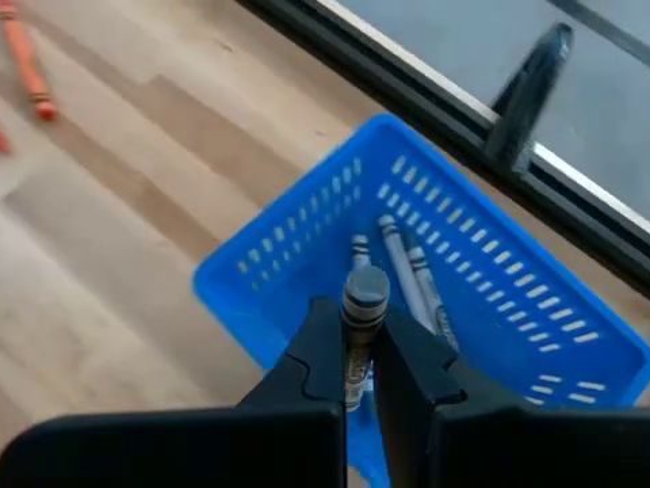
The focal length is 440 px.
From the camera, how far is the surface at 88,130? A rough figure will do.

24 centimeters.

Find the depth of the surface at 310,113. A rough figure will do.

26 centimeters.

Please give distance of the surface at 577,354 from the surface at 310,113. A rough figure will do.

19 centimeters.

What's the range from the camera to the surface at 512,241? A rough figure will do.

19 centimeters.

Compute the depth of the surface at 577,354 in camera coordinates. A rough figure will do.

20 centimeters.

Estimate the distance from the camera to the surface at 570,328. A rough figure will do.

19 centimeters.

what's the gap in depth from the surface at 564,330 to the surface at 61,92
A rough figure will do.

5 centimeters.

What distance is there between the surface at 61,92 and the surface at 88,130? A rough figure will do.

3 centimeters.

